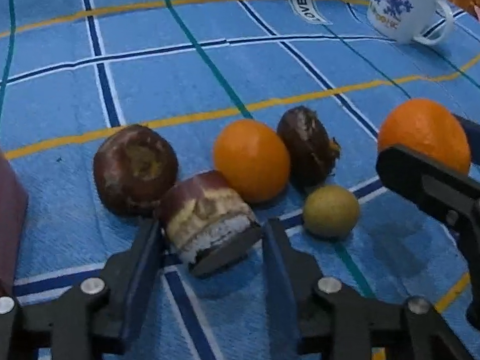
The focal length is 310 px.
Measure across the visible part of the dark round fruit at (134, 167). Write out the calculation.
True size ≈ 4.0 cm
Edges: (105, 207), (159, 134)
Apparent size = sqrt((159 - 105)^2 + (207 - 134)^2) = 91 px
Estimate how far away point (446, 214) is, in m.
0.074
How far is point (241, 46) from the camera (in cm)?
24.0
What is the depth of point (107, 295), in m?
0.074
